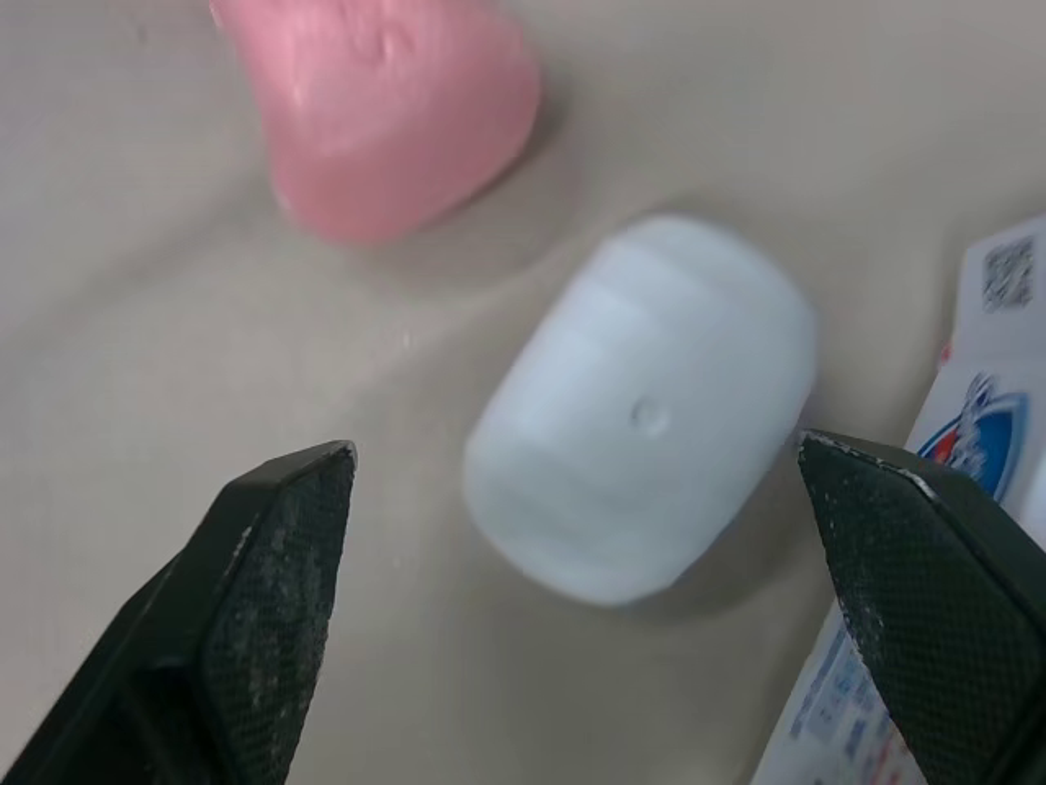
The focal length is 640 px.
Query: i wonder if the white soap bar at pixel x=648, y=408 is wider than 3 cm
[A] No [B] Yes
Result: B
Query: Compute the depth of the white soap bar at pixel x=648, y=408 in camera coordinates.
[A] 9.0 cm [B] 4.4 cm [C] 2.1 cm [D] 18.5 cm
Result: A
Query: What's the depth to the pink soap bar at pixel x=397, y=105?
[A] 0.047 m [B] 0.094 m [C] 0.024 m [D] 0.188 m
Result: B
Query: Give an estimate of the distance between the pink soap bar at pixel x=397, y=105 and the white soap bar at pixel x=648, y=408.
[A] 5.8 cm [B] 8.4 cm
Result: A
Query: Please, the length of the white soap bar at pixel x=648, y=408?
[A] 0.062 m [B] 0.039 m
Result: A
